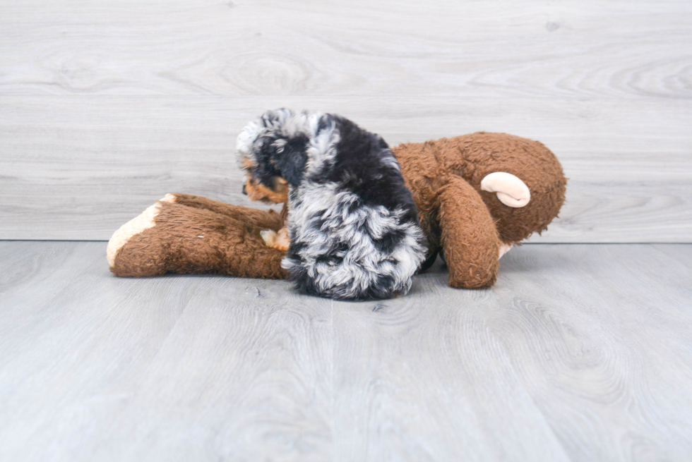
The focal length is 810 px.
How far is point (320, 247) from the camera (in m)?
0.971
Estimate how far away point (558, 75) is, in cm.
123.5
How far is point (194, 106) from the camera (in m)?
1.224
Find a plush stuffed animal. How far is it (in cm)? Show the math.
Position in the image: (439, 181)
Endpoints: (107, 252), (563, 188)
Size in pixels = √((563 - 107)² + (252 - 188)²) = 460 px
Physical size ≈ 60.0 cm
Depth = focal length × physical size / size in pixels = 810 × 60.0 / 460 = 105.7 cm
